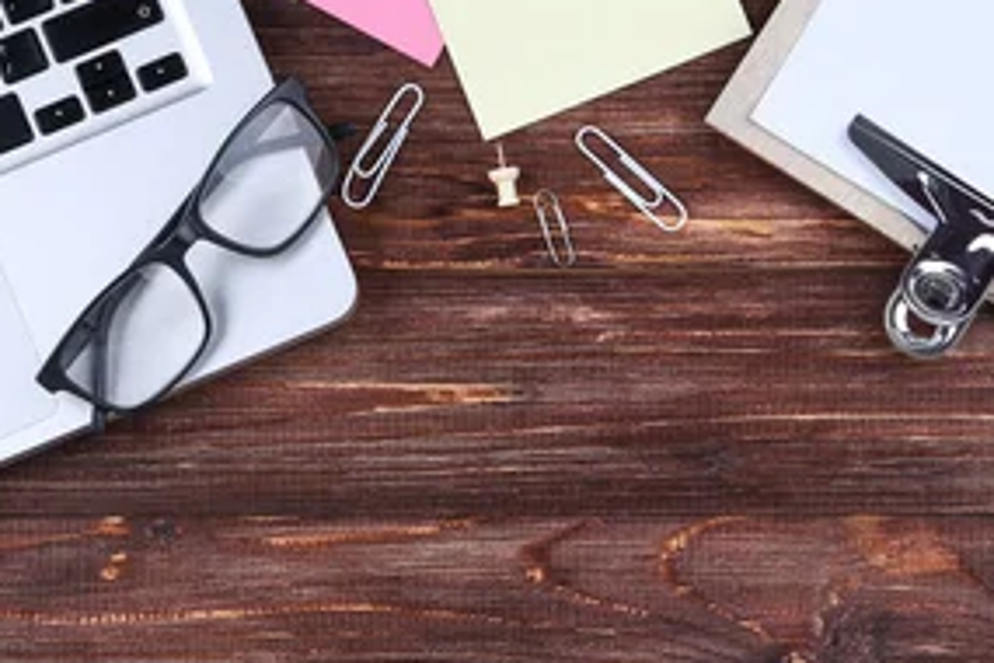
The depth of point <392, 647> is 105 centimetres.
The range from the camera to the black clip on clipboard at pixel <967, 252> is 102 centimetres.
From where the picture was taken, the eyeglass lens at pixel <141, 340> is about 102 centimetres away.
The eyeglasses at pixel <162, 280> lie at a distance from the eyeglass lens at pixel <141, 340> of about 2 centimetres.
The camera depth at the eyeglasses at pixel <162, 280> is 101 centimetres.
Relative to the camera, the paper clip at pixel <385, 144> sits at a depth of 105 centimetres.
